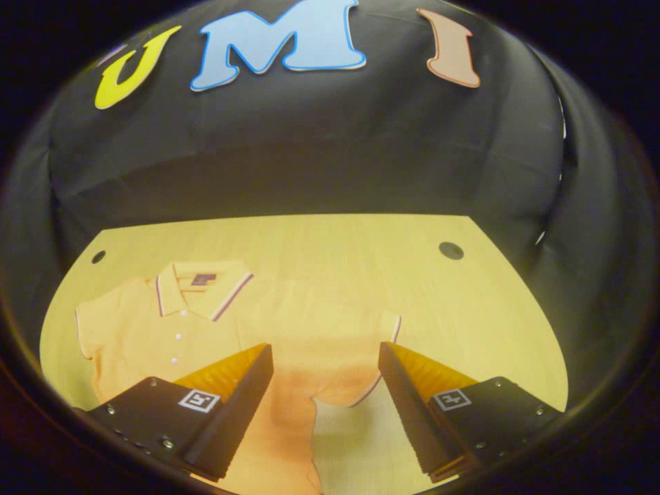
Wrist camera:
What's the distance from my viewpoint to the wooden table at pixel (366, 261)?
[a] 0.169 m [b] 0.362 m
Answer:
[b] 0.362 m
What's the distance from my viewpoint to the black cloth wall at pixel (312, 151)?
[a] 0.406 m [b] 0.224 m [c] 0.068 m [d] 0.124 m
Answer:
[a] 0.406 m
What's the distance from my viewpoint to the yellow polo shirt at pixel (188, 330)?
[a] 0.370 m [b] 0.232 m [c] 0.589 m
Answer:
[b] 0.232 m
